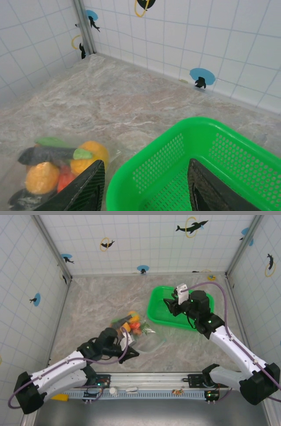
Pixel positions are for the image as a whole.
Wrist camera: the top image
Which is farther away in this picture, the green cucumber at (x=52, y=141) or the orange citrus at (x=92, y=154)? The green cucumber
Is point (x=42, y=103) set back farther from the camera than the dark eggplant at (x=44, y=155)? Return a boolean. True
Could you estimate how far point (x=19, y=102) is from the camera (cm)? ~60.1 cm
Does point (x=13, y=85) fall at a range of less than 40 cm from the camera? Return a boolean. False
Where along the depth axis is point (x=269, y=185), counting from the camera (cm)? ~29.7 cm
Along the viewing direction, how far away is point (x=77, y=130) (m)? ~0.488 m
